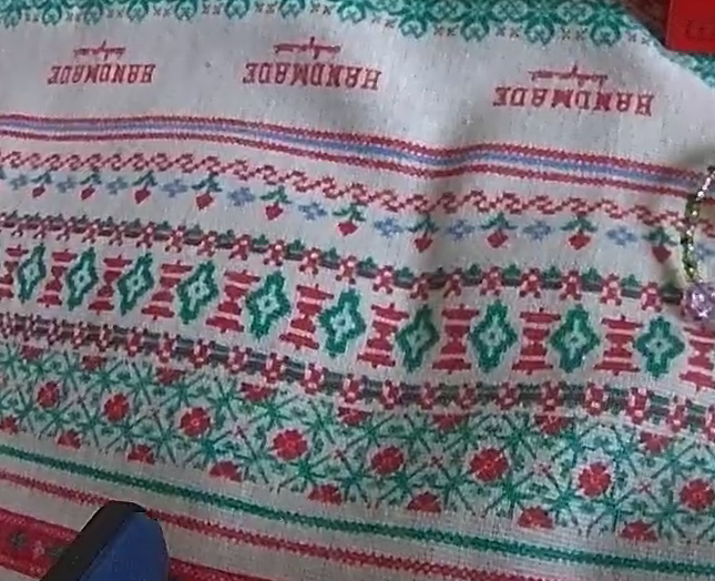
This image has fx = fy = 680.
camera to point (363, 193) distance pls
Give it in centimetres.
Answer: Approximately 20.9cm.
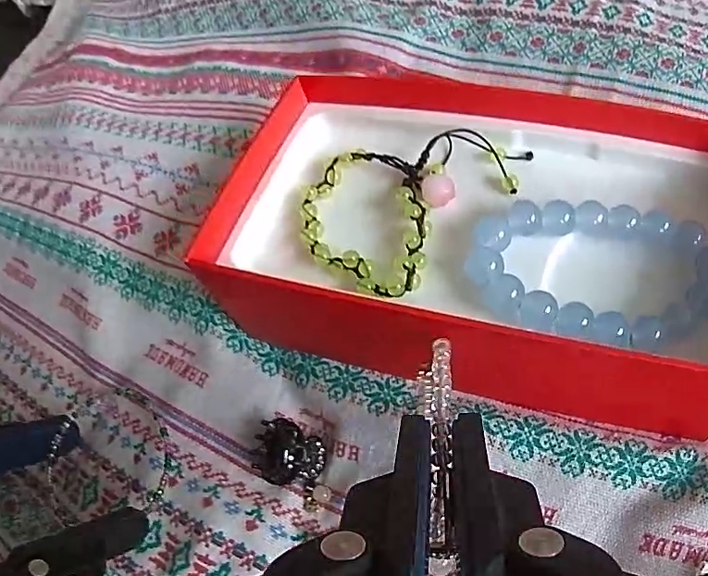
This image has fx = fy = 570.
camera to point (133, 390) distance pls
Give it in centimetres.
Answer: Approximately 23.3cm.
